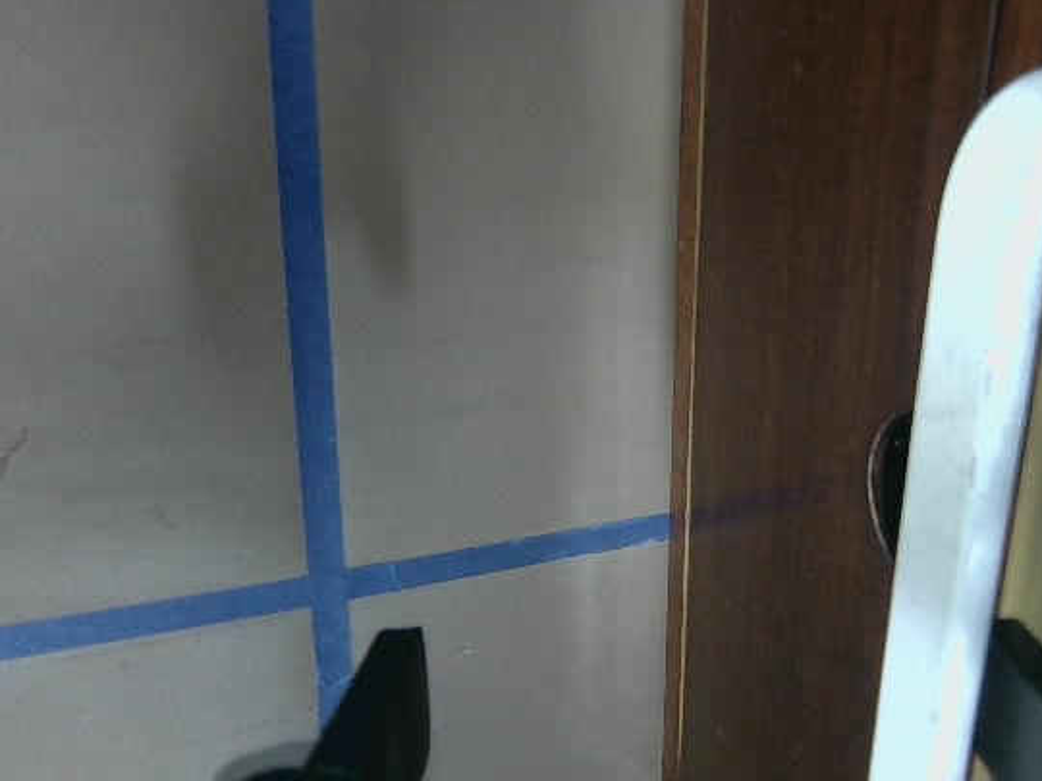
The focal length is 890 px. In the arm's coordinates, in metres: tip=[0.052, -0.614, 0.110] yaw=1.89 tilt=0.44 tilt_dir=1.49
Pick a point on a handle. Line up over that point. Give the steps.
Handle: at (1027, 145)
Going straight down, the gripper lands at: (509, 419)
Offset right in the picture ~ 0.022 m
Offset up in the picture ~ 0.090 m
Picture right, in the arm's axes = (cos(yaw), sin(yaw)) = (cos(1.89), sin(1.89)) = (-0.314, 0.949)
Picture up, in the arm's axes = (-sin(yaw), cos(yaw)) = (-0.949, -0.314)
Move = offset right * picture right + offset up * picture up = 0.022 * (-0.314, 0.949) + 0.090 * (-0.949, -0.314) = (-0.092, -0.007) m
Goal = tip + move = (0.052, -0.614) + (-0.092, -0.007) = (-0.040, -0.621) m
Distance to move = sqrt((-0.092)**2 + (-0.007)**2) = 0.092 m
Lined up to begin with (within 0.02 m)? 0.092 >= 0.02, so no
